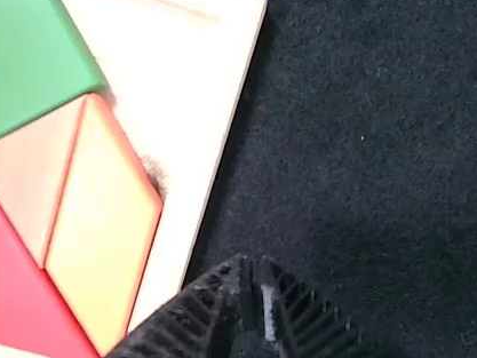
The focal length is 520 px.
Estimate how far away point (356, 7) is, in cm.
14.8
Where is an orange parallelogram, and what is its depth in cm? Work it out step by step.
Position in the image: (104, 223)
Opposite edges: (56, 217), (152, 240)
Apparent size = sqrt((152 - 56)^2 + (240 - 217)^2) = 99 px
Physical size: about 2.6 cm
Distance = focal length * physical size / apparent size = 520 * 2.6 / 99 = 13.7 cm
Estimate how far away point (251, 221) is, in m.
0.15
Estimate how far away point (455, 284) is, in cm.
16.0
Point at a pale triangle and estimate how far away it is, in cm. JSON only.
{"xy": [28, 173], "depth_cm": 13.8}
